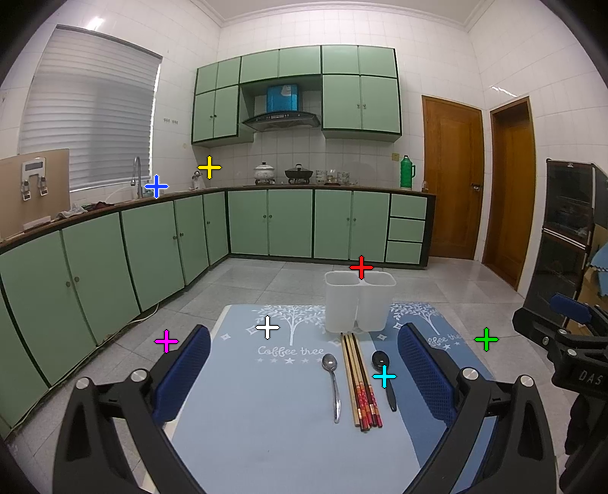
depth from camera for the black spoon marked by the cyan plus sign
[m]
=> about 0.355 m
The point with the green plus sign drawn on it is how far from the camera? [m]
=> about 1.063 m
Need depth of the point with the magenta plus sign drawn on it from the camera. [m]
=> about 1.119 m
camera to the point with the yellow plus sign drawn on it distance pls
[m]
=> about 2.759 m
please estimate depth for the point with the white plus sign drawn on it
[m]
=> about 0.511 m
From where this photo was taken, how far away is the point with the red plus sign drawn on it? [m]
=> about 2.260 m
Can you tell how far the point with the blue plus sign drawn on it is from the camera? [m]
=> about 1.823 m
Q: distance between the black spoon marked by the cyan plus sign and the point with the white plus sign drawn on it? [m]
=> about 0.280 m
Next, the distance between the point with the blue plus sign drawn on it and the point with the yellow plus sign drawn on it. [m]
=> about 1.087 m
